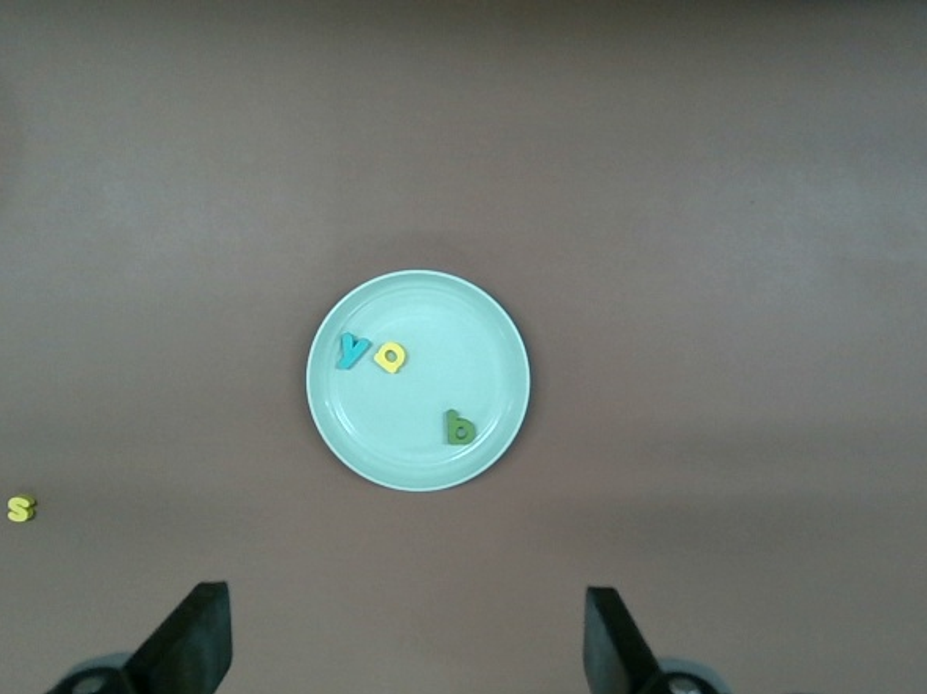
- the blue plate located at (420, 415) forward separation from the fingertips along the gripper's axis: 40.2 centimeters
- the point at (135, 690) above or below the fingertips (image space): below
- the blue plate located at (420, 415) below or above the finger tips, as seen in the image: above
